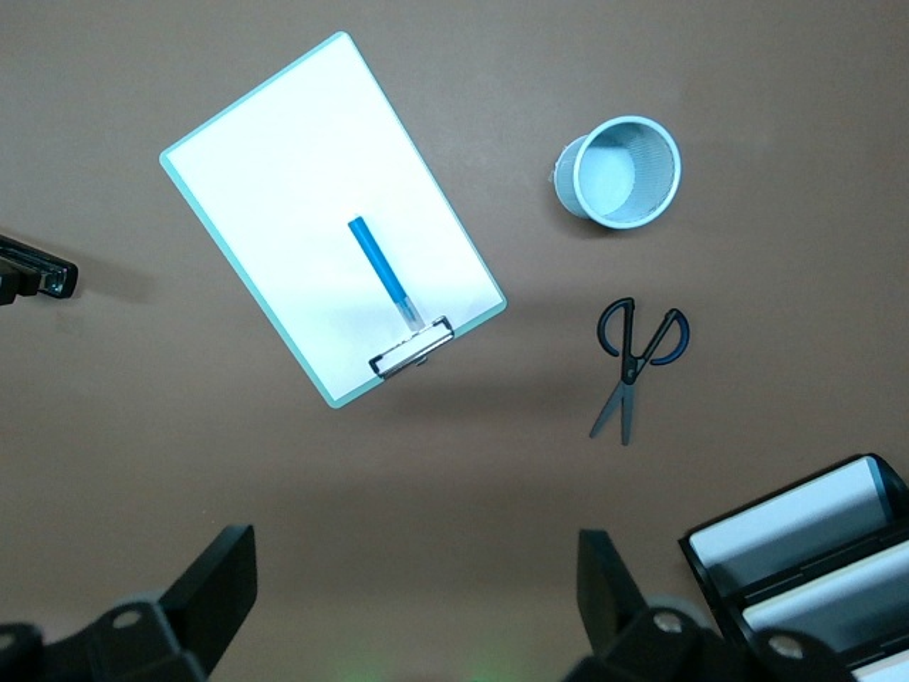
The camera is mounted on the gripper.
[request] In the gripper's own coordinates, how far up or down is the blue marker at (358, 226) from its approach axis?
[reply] Up by 13.0 centimeters
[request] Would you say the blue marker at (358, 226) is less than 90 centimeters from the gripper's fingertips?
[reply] Yes
